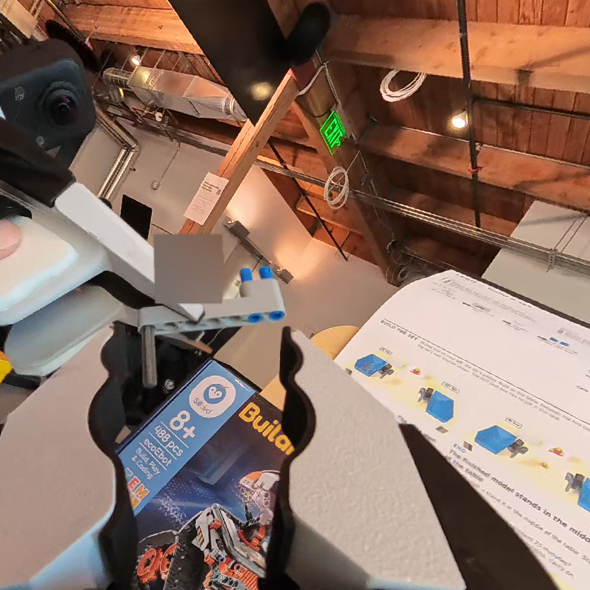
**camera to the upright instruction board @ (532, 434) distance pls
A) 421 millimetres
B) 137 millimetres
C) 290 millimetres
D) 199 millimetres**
A

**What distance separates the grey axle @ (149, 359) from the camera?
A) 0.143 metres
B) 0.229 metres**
A

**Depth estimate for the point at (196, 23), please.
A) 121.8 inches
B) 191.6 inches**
A

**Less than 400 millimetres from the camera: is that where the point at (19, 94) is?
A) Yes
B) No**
A

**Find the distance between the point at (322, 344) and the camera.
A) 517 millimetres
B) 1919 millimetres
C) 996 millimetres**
A

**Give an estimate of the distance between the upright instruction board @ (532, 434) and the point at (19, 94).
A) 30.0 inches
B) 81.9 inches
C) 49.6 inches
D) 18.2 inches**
D

